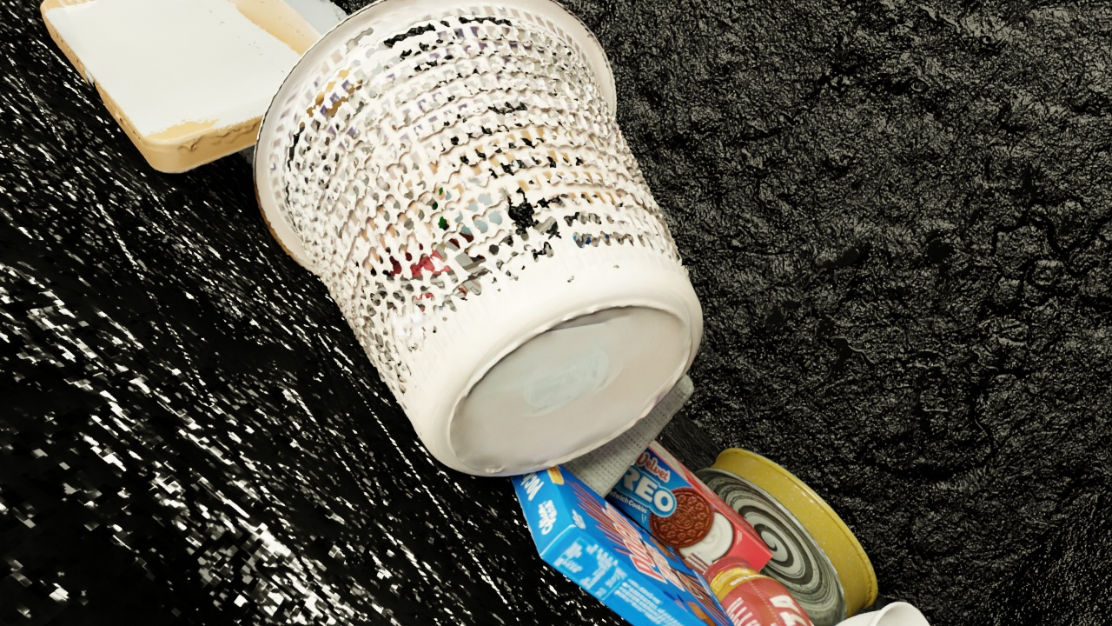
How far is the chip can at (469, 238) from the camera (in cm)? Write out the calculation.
Opposite edges: (509, 196), (466, 281)
Real size across the view: about 10.9 cm
Apparent size = sqrt((509 - 466)^2 + (281 - 196)^2) = 95 px
Focal length: about 800 px
Distance from the camera = focal length * real size / apparent size = 800 * 10.9 / 95 = 91.8 cm
